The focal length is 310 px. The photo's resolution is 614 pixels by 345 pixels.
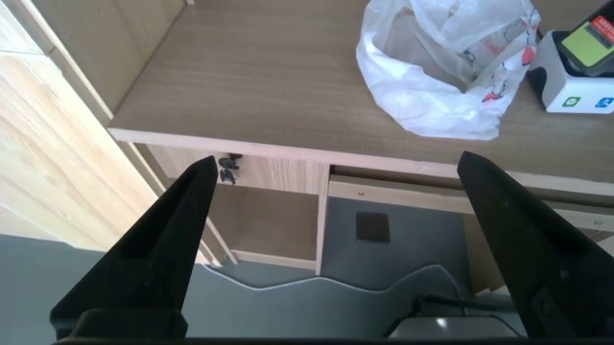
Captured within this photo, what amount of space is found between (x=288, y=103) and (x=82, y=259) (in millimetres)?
1061

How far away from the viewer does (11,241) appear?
112.5 cm

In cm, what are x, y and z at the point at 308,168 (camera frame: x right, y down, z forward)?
(0.1, -1.7, 48.5)

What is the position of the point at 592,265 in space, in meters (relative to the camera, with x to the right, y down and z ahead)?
(0.068, 0.021, 0.075)

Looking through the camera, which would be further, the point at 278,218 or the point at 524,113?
the point at 278,218

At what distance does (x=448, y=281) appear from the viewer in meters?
1.035

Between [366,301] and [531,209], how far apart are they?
0.993 m

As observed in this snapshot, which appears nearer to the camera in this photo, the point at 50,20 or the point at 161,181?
the point at 50,20

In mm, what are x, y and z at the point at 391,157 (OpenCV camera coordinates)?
(111, -29, 417)

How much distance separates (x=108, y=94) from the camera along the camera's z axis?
1.436 feet

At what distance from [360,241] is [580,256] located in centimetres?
106.0

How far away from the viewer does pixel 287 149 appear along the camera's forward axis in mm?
424

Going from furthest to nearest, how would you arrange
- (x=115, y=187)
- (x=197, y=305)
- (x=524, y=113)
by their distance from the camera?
(x=197, y=305)
(x=115, y=187)
(x=524, y=113)

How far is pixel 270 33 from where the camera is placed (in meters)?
0.563

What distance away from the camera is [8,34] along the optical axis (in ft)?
1.076

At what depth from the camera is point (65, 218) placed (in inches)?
31.25

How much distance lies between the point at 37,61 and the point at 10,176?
16.56 inches

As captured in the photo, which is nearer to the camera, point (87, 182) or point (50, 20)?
point (50, 20)

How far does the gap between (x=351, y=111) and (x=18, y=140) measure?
21.12 inches

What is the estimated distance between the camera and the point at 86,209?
721 millimetres

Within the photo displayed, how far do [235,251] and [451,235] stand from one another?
754 mm

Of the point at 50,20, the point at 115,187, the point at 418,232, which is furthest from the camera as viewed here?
the point at 418,232

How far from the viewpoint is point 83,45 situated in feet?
1.264
